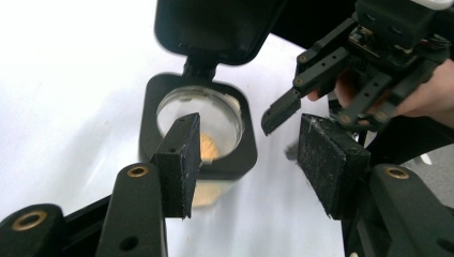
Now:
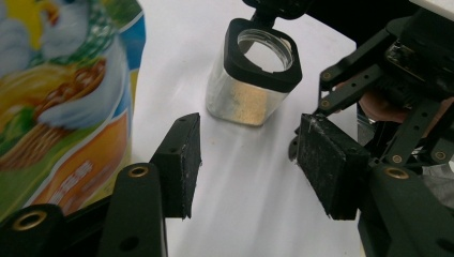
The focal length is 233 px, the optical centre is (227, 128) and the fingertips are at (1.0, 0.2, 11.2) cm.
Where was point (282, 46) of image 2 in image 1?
[228, 106]
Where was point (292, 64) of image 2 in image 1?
[242, 137]
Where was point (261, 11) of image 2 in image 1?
[195, 59]
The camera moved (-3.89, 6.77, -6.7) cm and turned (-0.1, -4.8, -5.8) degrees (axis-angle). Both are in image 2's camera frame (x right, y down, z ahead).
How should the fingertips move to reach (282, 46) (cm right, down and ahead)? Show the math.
Same point in image 1: (228, 106)
Lens distortion: small
Corrected for the turn = (228, 106) rotated by (0.1, 4.8, 5.8) degrees = (250, 107)
Shift in y = 107 - 46 = 61 px
Pixels from centre = 107 - 128 = -21 px
Depth = (focal length * move down - pixels from centre * move ahead) / shift = (233 * 6.77 - (-21) * (-6.7)) / 61 = (1577.41 - 140.7) / 61 = 1436.71 / 61 = 23.6 cm
Right of the camera = (x - centre x) * depth / focal length = (282 - 227) * 23.6 / 233 = 5.6 cm
Down from the camera = (y - centre y) * depth / focal length = (46 - 128) * 23.6 / 233 = -8.3 cm
From the fingertips = (right, down, depth) - fingertips = (5.6, -8.3, 23.6) - (1.0, 0.2, 11.2) = (4.6, -8.5, 12.4) cm
Would closing now pinch that exact spot? no
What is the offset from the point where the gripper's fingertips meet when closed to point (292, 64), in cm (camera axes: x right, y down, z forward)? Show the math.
Same point in image 1: (242, 137)
Lens distortion: small
Corrected for the turn = (242, 137) rotated by (0.1, 4.8, 5.8) degrees = (261, 139)
Shift in y = 139 - 64 = 75 px
Pixels from centre = 139 - 128 = 11 px
Depth = (focal length * move down - pixels from centre * move ahead) / shift = (233 * 6.77 - 11 * (-6.7)) / 75 = (1577.41 - (-73.7)) / 75 = 1651.11 / 75 = 22.0 cm
Right of the camera = (x - centre x) * depth / focal length = (292 - 227) * 22.0 / 233 = 6.1 cm
Down from the camera = (y - centre y) * depth / focal length = (64 - 128) * 22.0 / 233 = -6.0 cm
From the fingertips = (right, down, depth) - fingertips = (6.1, -6.0, 22.0) - (1.0, 0.2, 11.2) = (5.1, -6.2, 10.8) cm
Would closing now pinch that exact spot? no
